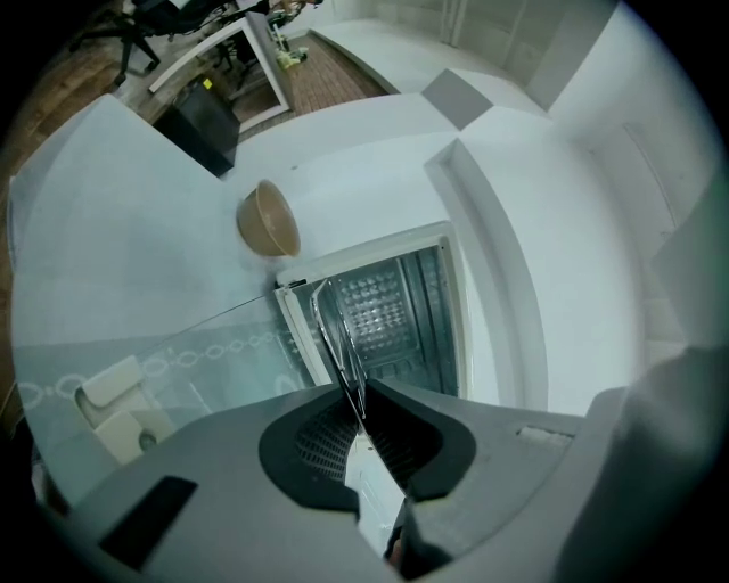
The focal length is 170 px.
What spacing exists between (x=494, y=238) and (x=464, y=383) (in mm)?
685

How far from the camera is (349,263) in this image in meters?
0.212

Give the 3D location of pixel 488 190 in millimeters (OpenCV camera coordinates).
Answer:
(521, -433, 570)

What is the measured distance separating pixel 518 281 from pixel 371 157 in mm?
809

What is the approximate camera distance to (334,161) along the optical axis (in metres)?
0.595

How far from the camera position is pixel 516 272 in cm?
57.2

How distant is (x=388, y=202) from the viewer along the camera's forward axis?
70.7 centimetres

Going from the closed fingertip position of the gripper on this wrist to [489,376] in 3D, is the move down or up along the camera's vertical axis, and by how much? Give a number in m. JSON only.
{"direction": "down", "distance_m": 0.309}

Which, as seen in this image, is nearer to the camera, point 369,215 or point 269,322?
point 269,322

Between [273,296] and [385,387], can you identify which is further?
[273,296]

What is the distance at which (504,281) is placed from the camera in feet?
2.110

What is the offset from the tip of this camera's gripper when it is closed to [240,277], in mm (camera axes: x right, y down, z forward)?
(-158, -73, 73)

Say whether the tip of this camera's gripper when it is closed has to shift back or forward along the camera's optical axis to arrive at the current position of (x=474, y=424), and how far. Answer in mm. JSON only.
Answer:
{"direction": "back", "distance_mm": 60}

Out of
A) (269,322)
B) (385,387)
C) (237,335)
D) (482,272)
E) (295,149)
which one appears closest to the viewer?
(385,387)

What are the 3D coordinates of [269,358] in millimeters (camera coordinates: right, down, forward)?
(-118, 81, 191)

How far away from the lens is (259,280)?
0.705 feet

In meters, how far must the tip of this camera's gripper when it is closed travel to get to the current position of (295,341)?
0.158

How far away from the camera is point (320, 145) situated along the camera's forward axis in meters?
0.536

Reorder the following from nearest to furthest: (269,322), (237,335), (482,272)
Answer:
(237,335), (269,322), (482,272)

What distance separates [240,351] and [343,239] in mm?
621

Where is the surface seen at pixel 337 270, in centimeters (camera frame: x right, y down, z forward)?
(-3.4, -2.9, 21.5)

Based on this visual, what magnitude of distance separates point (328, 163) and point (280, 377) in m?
0.754

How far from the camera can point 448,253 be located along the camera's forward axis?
21.0cm

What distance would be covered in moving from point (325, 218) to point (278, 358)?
657 mm

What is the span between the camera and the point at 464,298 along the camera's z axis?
21.9 cm

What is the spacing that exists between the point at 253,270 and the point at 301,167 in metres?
0.614
